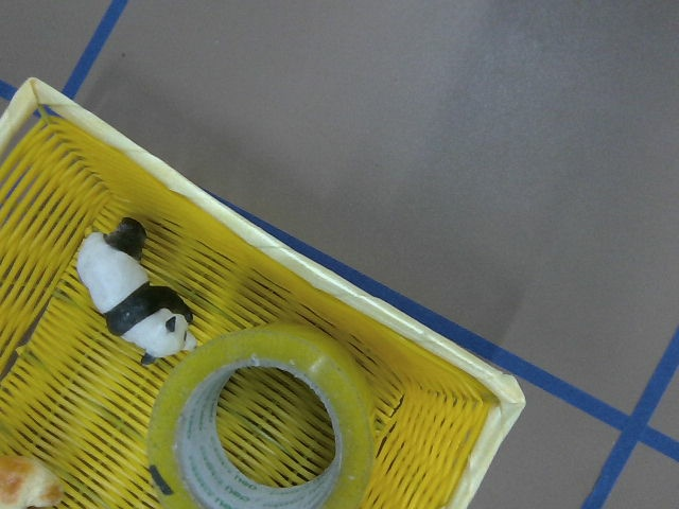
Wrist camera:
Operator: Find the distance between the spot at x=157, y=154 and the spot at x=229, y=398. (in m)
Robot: My estimate is 0.160 m.
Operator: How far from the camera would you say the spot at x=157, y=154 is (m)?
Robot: About 0.313 m.
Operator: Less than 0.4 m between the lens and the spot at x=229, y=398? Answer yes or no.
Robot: yes
